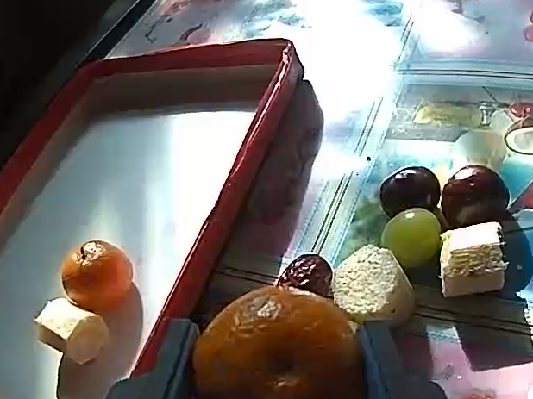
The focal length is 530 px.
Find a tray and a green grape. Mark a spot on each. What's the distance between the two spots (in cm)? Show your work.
Tray: at (147, 154), depth ~ 33.7 cm
Green grape: at (410, 236), depth ~ 20.7 cm
Offset across the image ~ 14.3 cm
Depth offset = 33.7 - 20.7 = 13.0 cm
Straight-line distance = sqrt(offset across the image**2 + depth offset**2) = sqrt(14.3**2 + 13.0**2) = 19.3 cm
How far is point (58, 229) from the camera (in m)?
0.323
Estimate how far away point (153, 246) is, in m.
0.281
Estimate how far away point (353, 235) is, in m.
0.241
